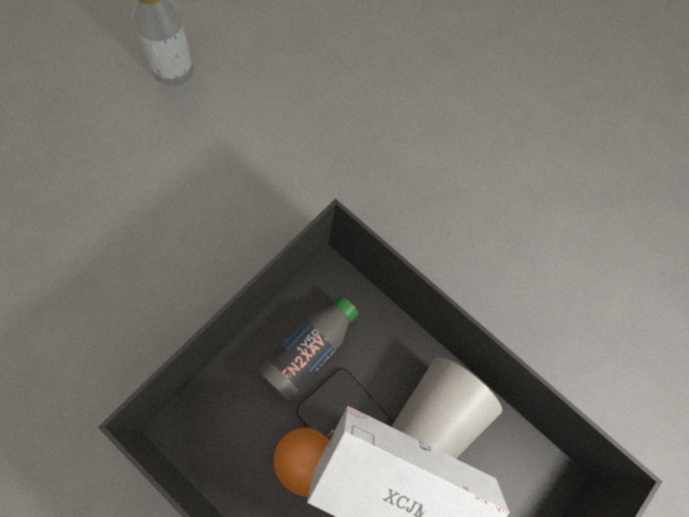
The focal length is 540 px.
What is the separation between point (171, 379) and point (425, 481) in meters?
0.255

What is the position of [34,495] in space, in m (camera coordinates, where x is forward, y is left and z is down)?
(0.540, 0.311, 0.238)

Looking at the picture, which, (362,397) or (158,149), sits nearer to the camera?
(362,397)

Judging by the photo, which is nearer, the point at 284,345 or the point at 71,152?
the point at 284,345

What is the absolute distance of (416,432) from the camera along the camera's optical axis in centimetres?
52.1

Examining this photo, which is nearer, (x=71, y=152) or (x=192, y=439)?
(x=192, y=439)

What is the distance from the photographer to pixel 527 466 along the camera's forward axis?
1.940 feet

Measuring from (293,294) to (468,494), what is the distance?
0.289 metres

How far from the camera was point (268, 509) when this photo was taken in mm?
553

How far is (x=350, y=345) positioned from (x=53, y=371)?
12.70 inches

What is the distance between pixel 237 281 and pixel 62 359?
204 millimetres

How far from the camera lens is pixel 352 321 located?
626 millimetres

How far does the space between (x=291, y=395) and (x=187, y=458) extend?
0.128 metres

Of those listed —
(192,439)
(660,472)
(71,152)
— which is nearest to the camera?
(192,439)

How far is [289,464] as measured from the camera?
513 millimetres

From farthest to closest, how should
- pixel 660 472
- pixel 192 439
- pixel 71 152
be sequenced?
1. pixel 71 152
2. pixel 660 472
3. pixel 192 439

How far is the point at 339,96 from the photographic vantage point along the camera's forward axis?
2.398 ft

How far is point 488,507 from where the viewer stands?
0.449 metres

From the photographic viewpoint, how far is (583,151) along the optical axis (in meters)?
0.738

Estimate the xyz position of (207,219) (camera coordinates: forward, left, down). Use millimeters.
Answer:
(654, 167, -48)

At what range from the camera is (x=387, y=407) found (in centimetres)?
59.8

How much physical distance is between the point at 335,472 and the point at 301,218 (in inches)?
12.47

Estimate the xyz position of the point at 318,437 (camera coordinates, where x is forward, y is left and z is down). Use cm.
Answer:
(53.1, 2.6, 17.6)
